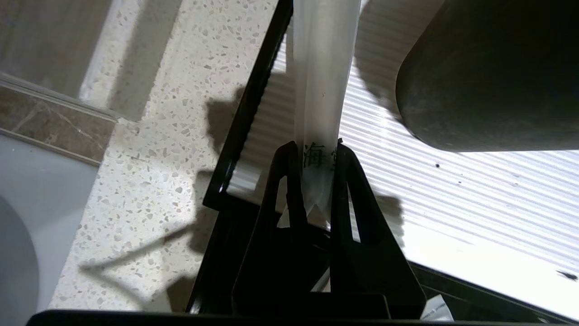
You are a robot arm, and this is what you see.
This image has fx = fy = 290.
### The ribbed lid at (453, 189) is how far from the camera?
[A] 7.1cm
[B] 15.4cm
[C] 3.3cm
[B]

### Which is farther from the spot the photo was taken from, the point at (502, 207) or the point at (329, 165)?
[A] the point at (329, 165)
[B] the point at (502, 207)
[B]

### what is distance between the ribbed lid at (453, 189) and the point at (502, 207)
[A] 1.6cm
[B] 2.7cm
[B]

